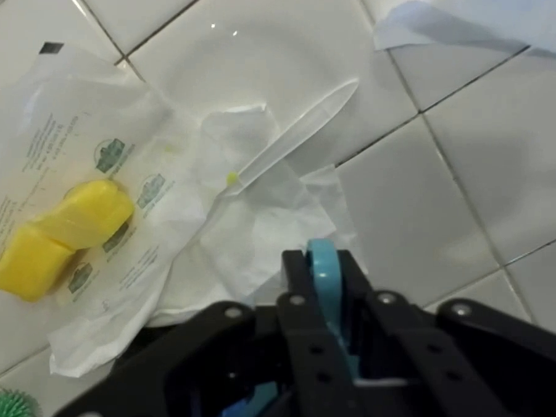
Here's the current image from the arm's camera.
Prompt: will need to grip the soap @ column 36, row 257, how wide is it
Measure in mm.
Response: 32

